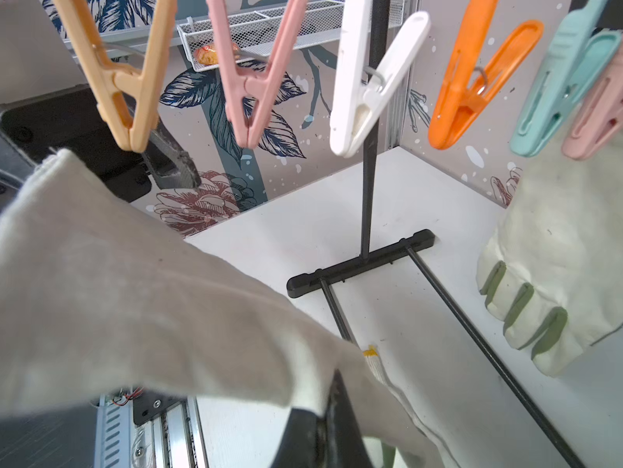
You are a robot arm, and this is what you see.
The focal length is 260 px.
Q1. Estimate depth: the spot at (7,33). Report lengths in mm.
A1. 129 millimeters

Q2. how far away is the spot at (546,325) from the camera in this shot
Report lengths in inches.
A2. 10.2 inches

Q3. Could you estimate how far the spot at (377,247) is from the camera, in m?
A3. 0.556 meters

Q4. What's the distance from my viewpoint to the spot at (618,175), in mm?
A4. 178 millimeters

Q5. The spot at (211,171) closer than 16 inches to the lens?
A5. No

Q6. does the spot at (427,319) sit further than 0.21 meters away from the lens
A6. Yes

